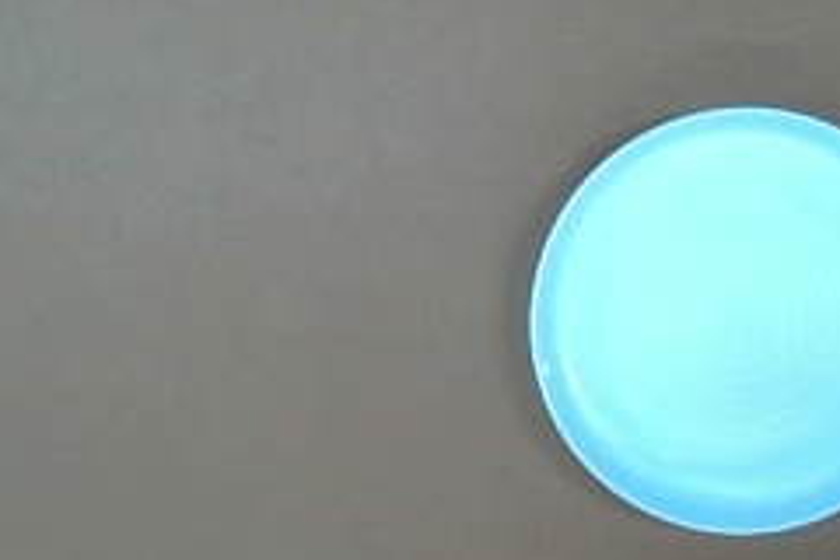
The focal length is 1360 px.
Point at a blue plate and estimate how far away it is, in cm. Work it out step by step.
Position in the image: (743, 302)
Edge pixels: (745, 110), (745, 533)
Apparent size = 533 - 110 = 423 px
Real size ~ 18.6 cm
Distance = focal length * real size / apparent size = 1360 * 18.6 / 423 = 59.8 cm
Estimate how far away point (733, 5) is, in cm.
59.4
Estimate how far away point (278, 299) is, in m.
0.607
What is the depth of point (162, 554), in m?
0.620
